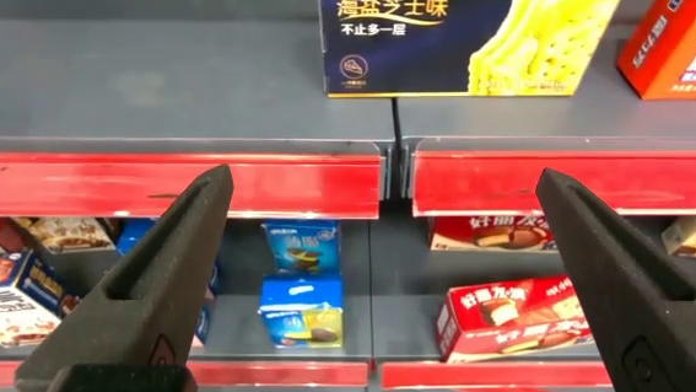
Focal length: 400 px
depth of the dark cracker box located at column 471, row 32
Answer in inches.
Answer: Approx. 8.8 in.
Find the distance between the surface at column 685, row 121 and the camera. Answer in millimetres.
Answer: Approx. 239 mm.
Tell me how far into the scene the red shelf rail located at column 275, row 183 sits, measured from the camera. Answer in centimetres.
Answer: Approx. 24.0 cm.
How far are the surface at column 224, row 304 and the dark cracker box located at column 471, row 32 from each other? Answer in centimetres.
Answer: Approx. 50.4 cm.
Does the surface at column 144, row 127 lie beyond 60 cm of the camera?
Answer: No.
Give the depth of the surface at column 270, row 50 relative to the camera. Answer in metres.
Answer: Approx. 0.295 m.
